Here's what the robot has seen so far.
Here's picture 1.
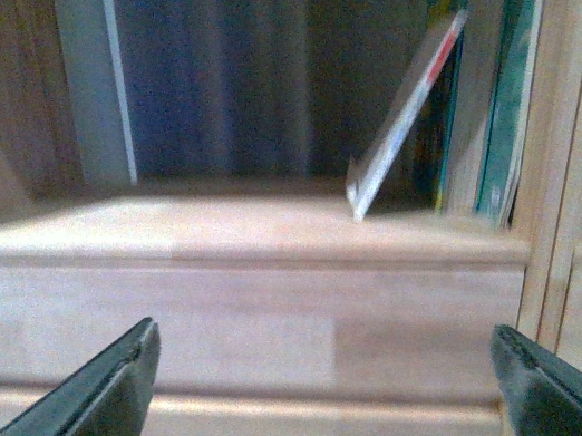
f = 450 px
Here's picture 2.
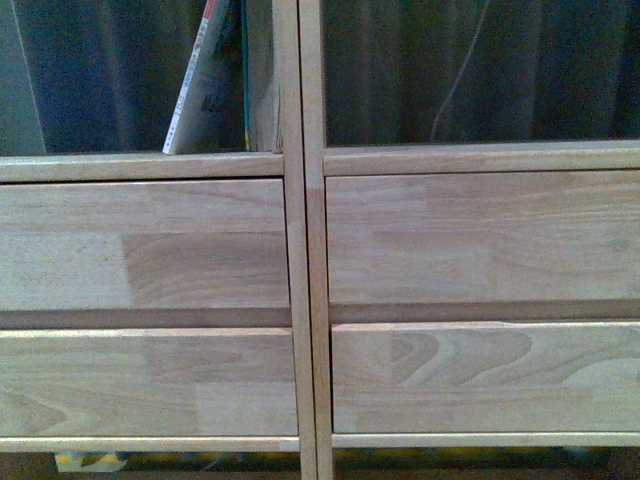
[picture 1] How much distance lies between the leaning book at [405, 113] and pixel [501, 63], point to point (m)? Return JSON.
{"estimate_m": 0.097}
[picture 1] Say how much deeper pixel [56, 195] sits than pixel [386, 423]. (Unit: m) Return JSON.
{"estimate_m": 0.199}
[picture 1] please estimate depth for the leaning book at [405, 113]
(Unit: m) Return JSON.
{"estimate_m": 0.430}
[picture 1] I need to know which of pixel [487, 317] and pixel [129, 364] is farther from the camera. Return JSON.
{"estimate": "pixel [487, 317]"}
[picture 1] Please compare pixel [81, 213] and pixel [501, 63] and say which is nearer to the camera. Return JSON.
{"estimate": "pixel [501, 63]"}
